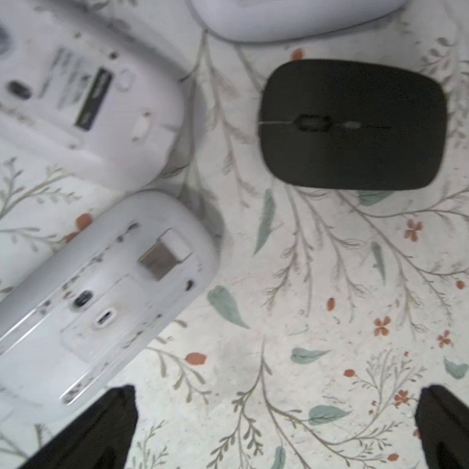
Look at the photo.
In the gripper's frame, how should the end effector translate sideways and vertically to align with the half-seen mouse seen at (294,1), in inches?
0.4 to the right and 4.4 up
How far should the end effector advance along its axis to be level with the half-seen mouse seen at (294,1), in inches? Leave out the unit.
3.6
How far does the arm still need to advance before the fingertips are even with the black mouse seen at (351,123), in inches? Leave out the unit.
3.5
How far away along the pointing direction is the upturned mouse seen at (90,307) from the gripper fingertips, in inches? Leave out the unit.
1.4
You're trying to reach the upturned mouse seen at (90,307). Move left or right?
left
